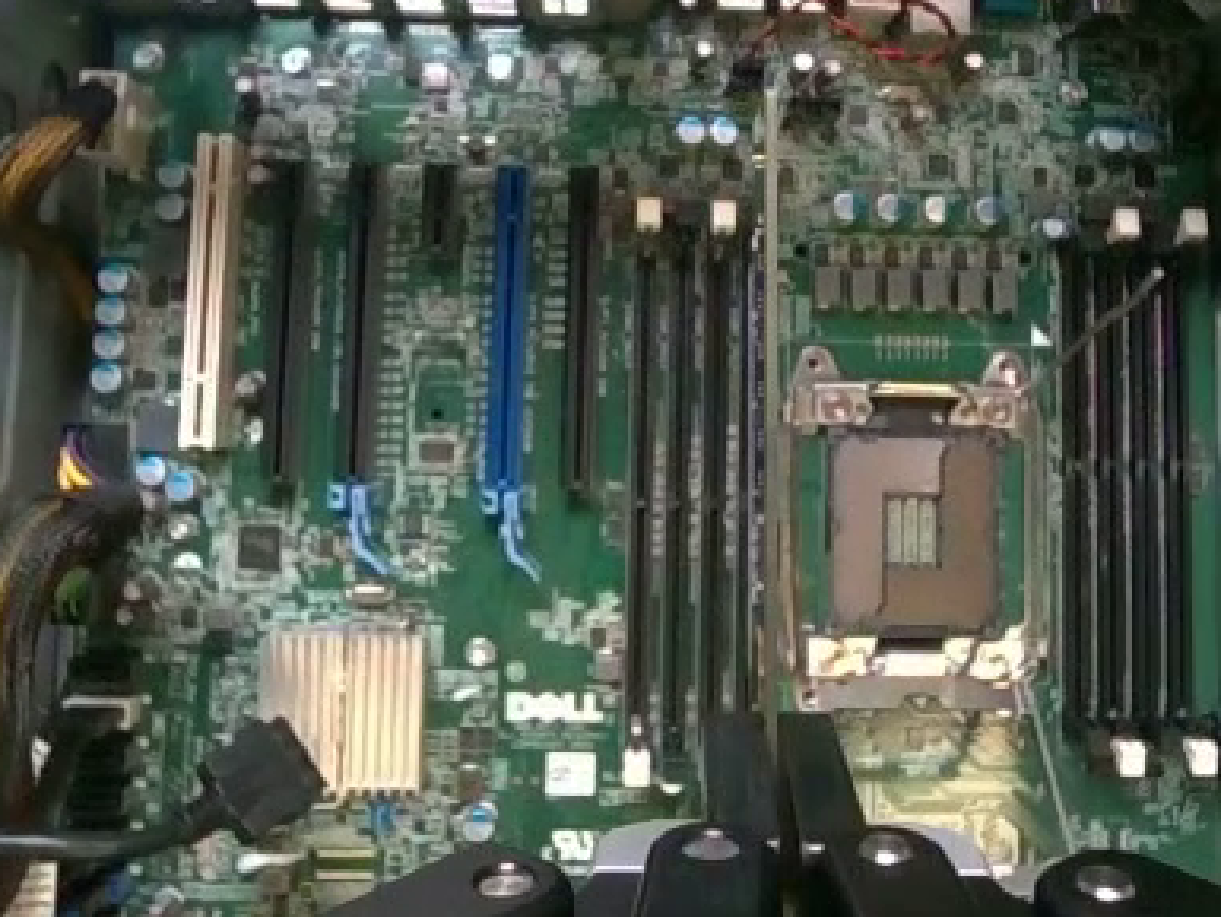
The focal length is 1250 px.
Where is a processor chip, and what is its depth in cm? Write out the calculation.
Position in the image: (911, 493)
Edges: (914, 436), (914, 636)
Size in pixels = 636 − 436 = 200 px
True size ≈ 5.7 cm
Distance = focal length × true size ÷ size in pixels = 1250 × 5.7 ÷ 200 = 35.6 cm
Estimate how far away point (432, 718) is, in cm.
34.6
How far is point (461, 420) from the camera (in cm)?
35.5
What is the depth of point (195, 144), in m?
0.357
